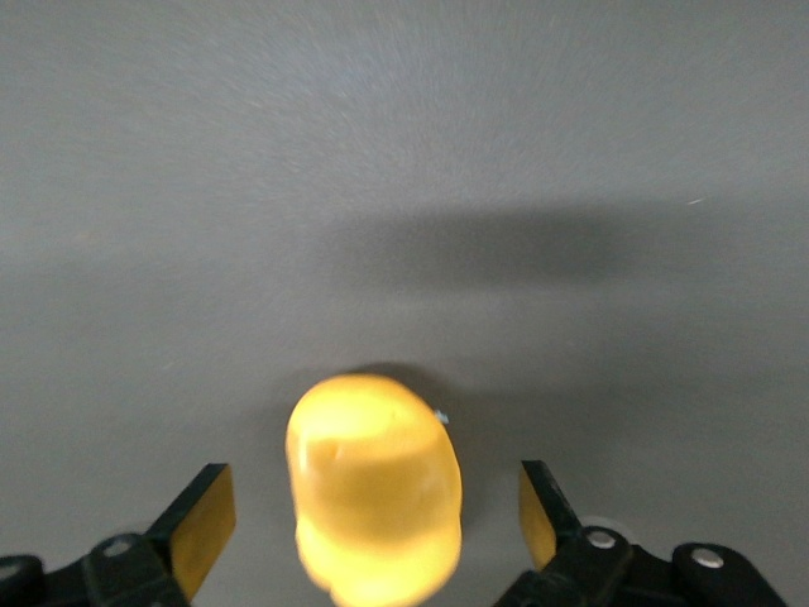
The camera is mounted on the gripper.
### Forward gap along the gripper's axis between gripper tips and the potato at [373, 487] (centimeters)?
around 0.5 centimeters

